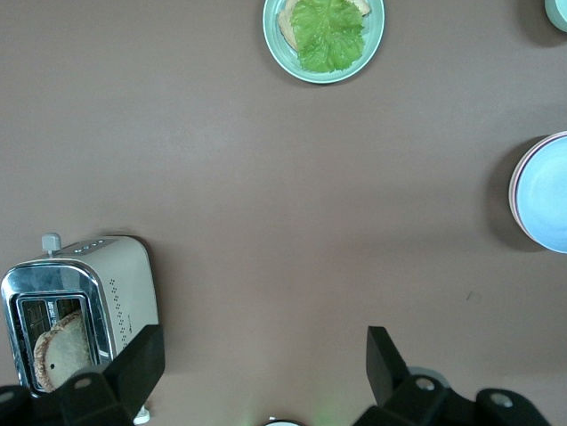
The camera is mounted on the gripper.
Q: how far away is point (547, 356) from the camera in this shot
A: From the lens, point (547, 356) is about 64.4cm away.
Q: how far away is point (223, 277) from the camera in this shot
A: From the lens, point (223, 277) is about 64.5cm away.
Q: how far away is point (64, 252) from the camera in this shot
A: From the lens, point (64, 252) is about 50.2cm away.
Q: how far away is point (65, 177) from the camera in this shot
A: From the lens, point (65, 177) is about 62.7cm away.
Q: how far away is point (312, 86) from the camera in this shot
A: From the lens, point (312, 86) is about 58.5cm away.
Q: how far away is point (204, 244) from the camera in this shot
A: From the lens, point (204, 244) is about 63.7cm away.
